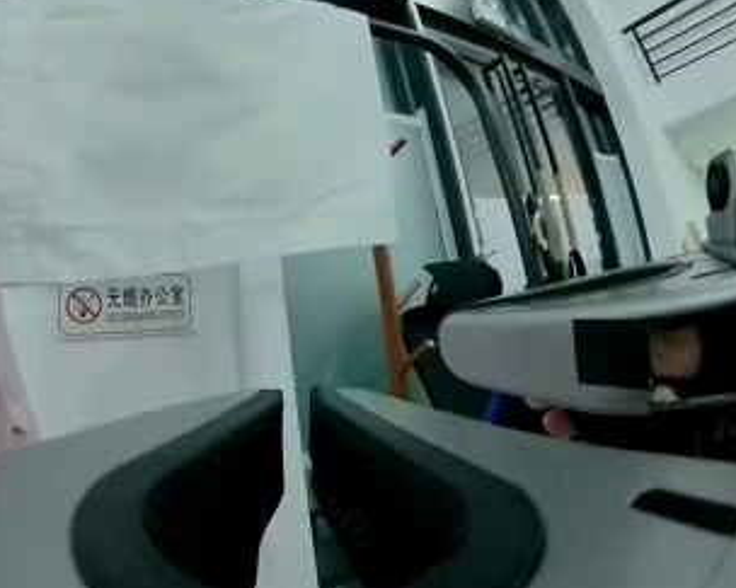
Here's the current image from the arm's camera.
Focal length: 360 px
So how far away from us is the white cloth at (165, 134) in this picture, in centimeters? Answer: 24.9 cm.
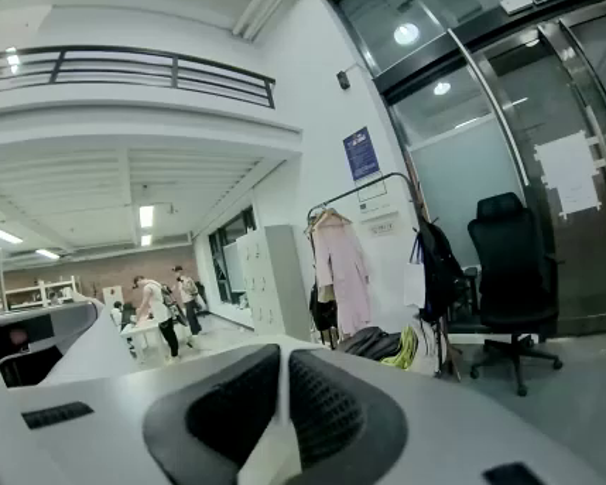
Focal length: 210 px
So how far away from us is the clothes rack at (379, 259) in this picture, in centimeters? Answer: 204.3 cm.
